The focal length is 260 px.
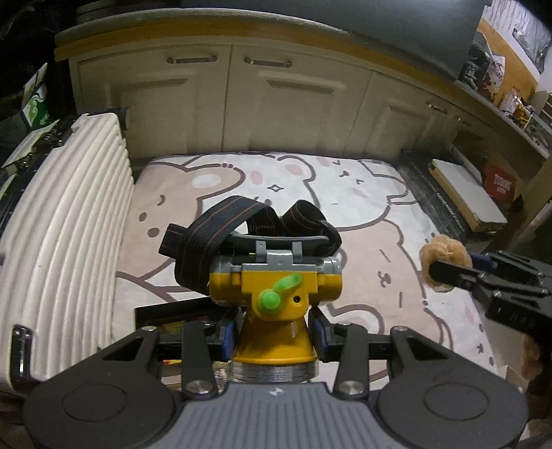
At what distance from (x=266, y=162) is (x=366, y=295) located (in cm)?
39.5

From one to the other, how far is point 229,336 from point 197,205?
0.435m

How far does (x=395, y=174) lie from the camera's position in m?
0.721

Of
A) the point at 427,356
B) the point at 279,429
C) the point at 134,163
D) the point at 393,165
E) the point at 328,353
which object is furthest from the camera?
the point at 393,165

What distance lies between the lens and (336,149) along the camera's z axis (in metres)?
0.694

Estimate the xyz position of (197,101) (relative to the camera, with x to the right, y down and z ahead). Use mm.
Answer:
(-177, -346, 502)

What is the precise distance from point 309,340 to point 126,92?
0.610 meters

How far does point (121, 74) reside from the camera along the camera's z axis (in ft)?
1.255

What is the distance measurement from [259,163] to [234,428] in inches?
24.31

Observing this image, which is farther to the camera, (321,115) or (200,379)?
(321,115)

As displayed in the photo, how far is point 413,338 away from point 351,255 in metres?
0.416

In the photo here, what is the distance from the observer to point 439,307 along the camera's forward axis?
449 millimetres

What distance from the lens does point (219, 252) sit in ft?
0.423

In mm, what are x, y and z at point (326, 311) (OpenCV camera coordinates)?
(83, 96, 405)

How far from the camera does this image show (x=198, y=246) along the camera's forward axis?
0.126 m

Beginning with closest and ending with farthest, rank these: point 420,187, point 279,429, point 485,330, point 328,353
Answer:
1. point 279,429
2. point 328,353
3. point 485,330
4. point 420,187

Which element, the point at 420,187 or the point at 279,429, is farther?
the point at 420,187

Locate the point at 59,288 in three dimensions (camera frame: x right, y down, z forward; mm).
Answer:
(-238, 40, 209)

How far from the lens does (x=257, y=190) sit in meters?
0.552

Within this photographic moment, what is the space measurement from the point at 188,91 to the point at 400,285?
2.010 ft

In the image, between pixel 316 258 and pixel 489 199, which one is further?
pixel 489 199

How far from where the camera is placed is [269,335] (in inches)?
4.58

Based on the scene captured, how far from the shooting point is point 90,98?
1.295ft
